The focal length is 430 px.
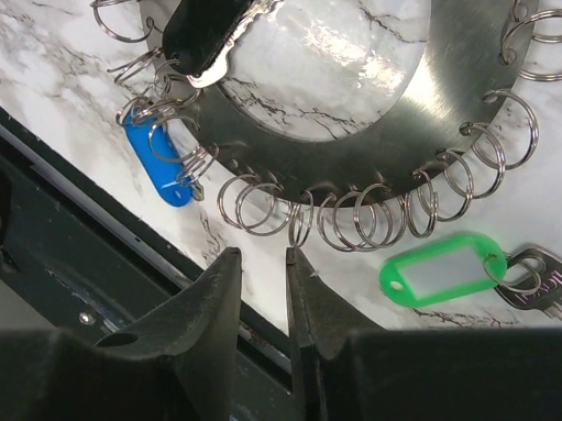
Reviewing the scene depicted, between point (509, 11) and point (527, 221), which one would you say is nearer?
point (509, 11)

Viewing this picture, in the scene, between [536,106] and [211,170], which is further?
[211,170]

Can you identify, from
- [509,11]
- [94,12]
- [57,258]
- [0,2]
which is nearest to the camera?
[509,11]

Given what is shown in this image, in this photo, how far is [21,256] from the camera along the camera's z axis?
314 millimetres

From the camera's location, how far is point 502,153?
0.412 feet

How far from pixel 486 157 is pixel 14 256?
1.061 ft

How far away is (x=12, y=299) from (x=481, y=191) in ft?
1.200

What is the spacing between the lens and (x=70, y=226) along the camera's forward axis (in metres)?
0.271

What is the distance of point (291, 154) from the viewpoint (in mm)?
168

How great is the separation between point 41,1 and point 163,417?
0.686 feet

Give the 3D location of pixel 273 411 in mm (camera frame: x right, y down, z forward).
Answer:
(-5, 119, 257)

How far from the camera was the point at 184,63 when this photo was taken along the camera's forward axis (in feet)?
0.537

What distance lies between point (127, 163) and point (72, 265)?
0.369ft

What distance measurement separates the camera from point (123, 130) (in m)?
0.209

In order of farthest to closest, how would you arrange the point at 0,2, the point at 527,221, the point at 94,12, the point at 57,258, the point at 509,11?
the point at 57,258 > the point at 0,2 > the point at 94,12 > the point at 527,221 > the point at 509,11

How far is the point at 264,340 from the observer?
0.235 meters

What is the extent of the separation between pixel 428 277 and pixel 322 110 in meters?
0.074

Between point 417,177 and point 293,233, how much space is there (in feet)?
0.200

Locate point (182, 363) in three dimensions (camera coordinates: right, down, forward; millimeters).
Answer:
(-16, 24, 69)

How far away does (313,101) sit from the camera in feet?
0.511

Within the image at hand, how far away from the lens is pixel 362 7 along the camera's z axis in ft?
0.439

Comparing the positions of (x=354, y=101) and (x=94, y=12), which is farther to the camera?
(x=94, y=12)

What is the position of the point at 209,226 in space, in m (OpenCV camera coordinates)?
(-0.035, 0.008, 0.210)
